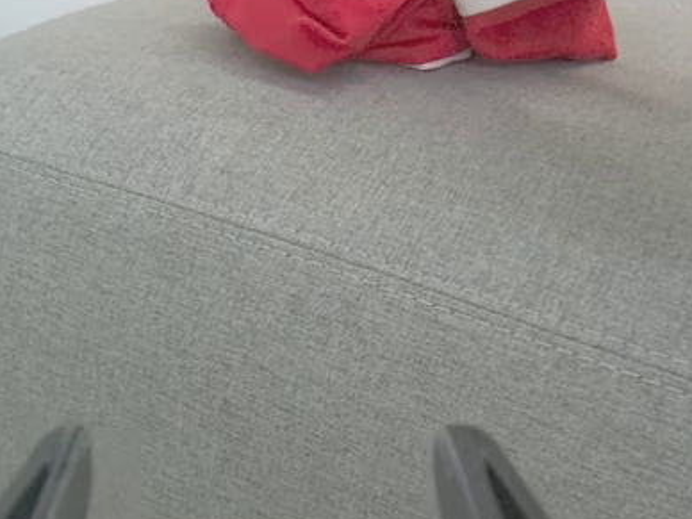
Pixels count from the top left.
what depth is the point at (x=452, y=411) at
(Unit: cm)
27.5 centimetres

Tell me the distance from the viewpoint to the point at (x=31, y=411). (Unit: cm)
33.4 centimetres

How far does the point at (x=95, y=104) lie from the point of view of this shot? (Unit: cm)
34.9 centimetres

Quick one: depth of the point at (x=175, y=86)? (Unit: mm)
357 millimetres

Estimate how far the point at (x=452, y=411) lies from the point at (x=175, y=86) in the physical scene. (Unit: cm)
17.5 centimetres

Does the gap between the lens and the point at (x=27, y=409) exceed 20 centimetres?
yes

